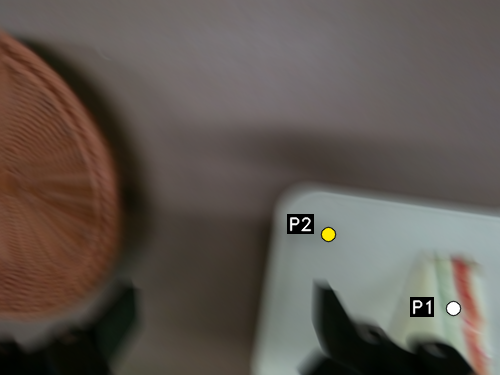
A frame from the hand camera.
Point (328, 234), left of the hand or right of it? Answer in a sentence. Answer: Relative to the end effector, point (328, 234) falls on the right.
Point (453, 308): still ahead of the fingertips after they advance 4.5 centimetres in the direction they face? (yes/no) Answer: yes
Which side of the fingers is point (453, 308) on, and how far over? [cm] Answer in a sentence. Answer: Relative to the jaws, the side-to-side position of point (453, 308) is 19.9 centimetres to the right.
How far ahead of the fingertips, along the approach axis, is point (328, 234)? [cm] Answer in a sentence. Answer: The approach-axis offset between the TCP and point (328, 234) is 14.3 centimetres.
